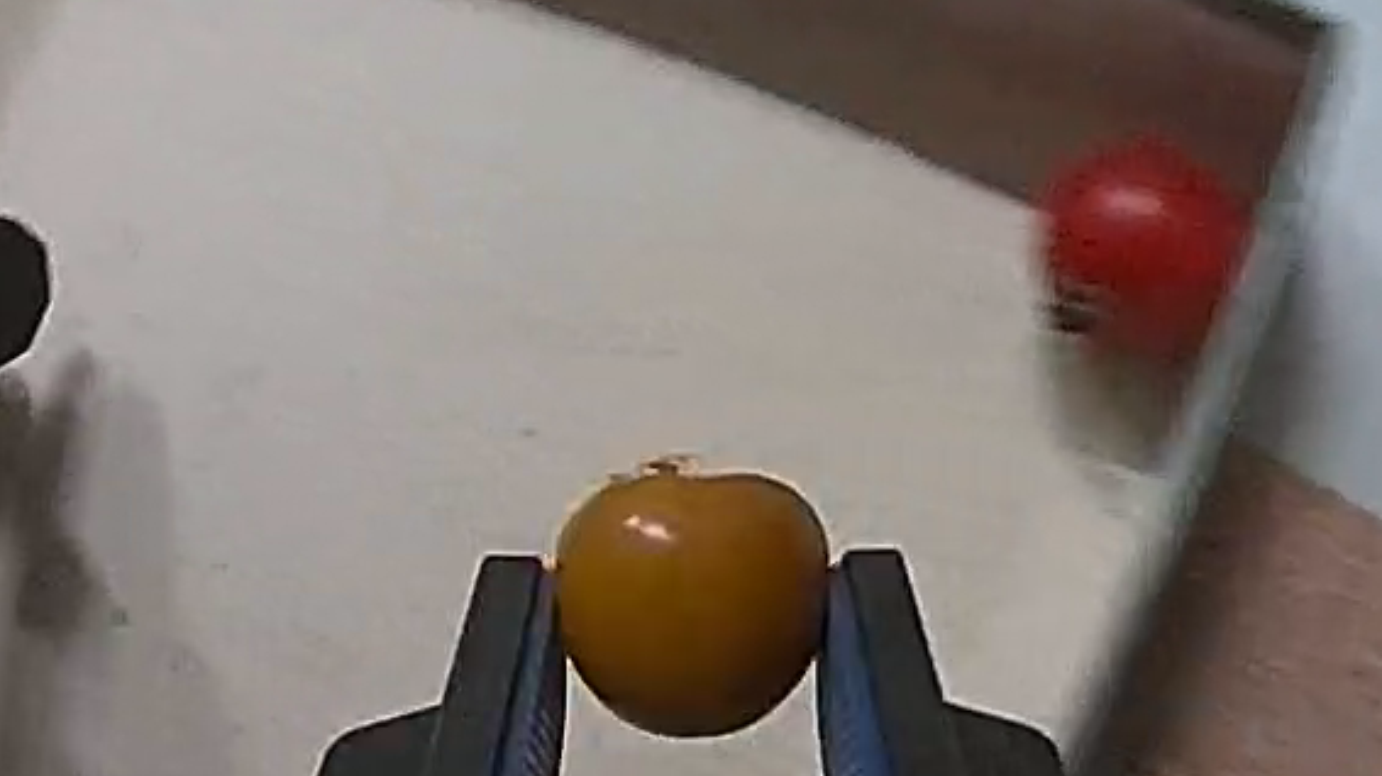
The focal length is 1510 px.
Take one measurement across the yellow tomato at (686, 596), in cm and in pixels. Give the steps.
Real size ~ 2.2 cm
Edge pixels: (670, 738), (702, 464)
Size in pixels = sqrt((702 - 670)**2 + (738 - 464)**2) = 276 px
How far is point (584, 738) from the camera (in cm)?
16.6
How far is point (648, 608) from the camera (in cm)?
11.0
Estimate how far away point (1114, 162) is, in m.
0.16
